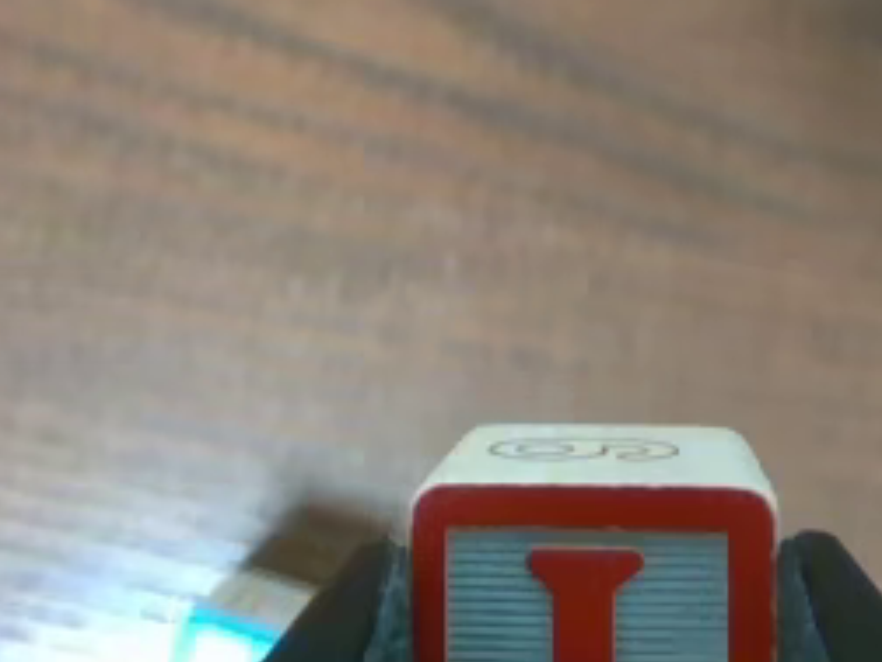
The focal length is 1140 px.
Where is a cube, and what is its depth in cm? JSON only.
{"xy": [593, 530], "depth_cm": 8.0}
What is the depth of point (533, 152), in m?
0.242
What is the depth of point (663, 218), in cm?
24.1
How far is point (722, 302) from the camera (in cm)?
23.9
